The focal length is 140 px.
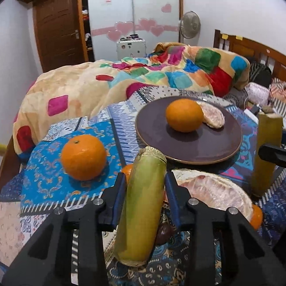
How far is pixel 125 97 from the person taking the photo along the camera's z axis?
414mm

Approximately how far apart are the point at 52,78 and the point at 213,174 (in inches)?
28.22

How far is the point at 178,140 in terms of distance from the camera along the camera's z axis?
212 mm

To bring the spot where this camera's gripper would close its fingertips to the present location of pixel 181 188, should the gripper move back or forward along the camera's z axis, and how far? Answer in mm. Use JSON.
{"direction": "back", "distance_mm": 39}

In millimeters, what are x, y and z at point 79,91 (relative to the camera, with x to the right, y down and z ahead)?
(-239, -191, 441)

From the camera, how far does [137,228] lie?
0.297 feet

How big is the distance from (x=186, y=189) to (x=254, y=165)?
0.111 meters

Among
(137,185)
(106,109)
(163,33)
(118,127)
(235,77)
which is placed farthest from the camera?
(163,33)

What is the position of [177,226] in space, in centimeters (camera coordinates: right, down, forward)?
(1.9, 4.8, 6.5)

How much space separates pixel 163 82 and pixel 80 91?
32.5cm

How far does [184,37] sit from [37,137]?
186.5 cm

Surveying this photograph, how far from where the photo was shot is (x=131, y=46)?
1.319m

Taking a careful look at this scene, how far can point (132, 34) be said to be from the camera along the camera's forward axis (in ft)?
4.814

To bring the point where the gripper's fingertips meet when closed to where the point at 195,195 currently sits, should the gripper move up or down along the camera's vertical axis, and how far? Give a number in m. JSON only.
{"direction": "down", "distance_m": 0.023}

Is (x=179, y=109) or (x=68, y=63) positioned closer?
(x=179, y=109)

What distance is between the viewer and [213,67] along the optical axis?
1.800 feet

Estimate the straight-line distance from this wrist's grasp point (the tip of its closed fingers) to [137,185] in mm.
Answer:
23

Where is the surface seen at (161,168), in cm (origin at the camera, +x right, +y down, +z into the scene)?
(1.6, 2.2, 11.8)

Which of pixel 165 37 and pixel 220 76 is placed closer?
pixel 220 76

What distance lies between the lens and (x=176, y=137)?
0.217 m

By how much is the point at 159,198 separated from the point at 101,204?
53mm

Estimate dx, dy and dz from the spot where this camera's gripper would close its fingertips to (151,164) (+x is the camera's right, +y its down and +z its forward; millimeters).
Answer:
(4, -15, -14)

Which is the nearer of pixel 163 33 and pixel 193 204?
pixel 193 204

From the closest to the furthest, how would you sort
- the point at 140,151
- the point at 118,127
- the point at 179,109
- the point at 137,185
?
the point at 137,185 < the point at 140,151 < the point at 179,109 < the point at 118,127

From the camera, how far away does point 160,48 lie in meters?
0.894

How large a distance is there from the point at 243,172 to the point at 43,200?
0.308 meters

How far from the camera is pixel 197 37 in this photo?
4.445 ft
